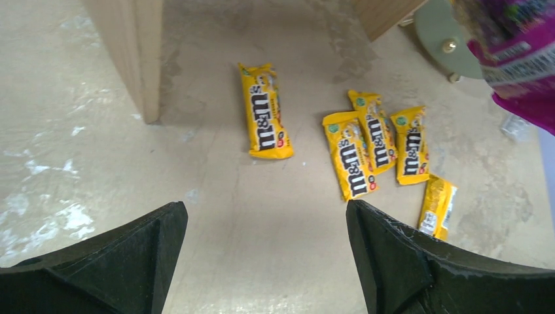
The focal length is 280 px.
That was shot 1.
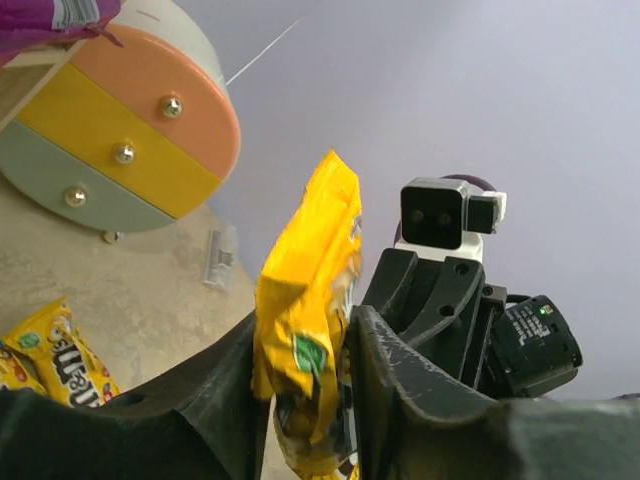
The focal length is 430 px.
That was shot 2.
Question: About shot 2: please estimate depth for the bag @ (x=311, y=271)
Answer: 4.0 in.

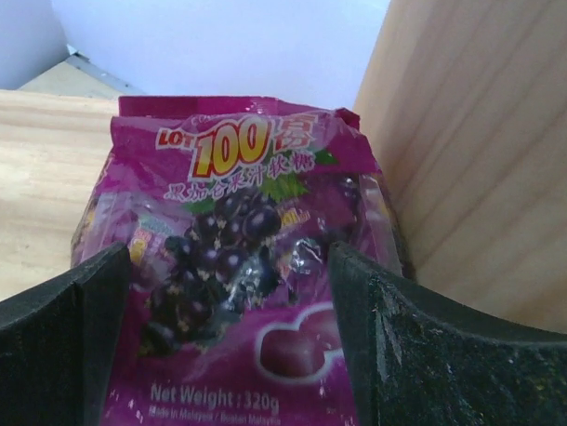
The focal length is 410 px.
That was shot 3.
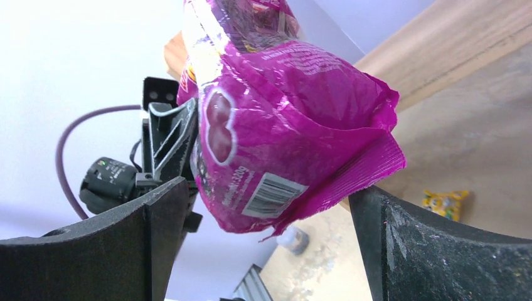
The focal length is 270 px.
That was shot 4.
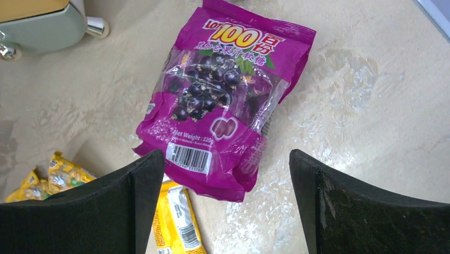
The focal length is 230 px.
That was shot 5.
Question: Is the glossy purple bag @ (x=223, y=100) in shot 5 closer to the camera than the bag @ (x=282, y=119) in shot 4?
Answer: No.

